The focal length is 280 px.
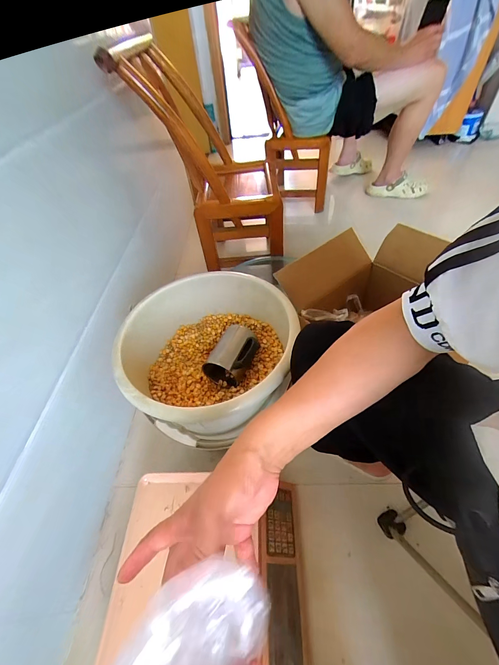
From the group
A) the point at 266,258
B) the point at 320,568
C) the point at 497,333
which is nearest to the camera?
the point at 497,333

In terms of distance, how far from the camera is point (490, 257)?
223mm

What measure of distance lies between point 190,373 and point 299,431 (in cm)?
39.5

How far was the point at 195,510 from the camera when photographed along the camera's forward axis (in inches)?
9.13

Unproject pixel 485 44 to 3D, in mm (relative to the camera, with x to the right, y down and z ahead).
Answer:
(1180, -1442, 1422)

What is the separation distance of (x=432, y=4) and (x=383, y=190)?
24.47 inches

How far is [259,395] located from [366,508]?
14.93 inches

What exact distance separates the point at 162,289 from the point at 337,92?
1.079 metres

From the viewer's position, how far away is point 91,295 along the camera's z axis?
139.4 centimetres

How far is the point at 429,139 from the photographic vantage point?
1.628m

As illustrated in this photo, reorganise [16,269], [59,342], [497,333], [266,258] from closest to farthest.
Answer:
[497,333]
[266,258]
[16,269]
[59,342]

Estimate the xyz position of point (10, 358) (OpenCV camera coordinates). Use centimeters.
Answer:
(-106.8, 11.5, 127.2)

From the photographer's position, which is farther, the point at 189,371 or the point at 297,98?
the point at 297,98

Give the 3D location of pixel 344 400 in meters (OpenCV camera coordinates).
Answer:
(0.094, 0.067, 0.281)

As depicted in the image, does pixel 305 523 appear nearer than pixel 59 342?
Yes

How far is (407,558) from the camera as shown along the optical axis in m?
0.533

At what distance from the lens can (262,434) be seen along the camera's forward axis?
0.269 m

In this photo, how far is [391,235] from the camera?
667 mm

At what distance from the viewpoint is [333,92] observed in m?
1.059

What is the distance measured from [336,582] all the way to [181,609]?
527mm

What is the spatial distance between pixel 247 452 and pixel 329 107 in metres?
1.282

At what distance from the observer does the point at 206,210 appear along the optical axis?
2.792ft
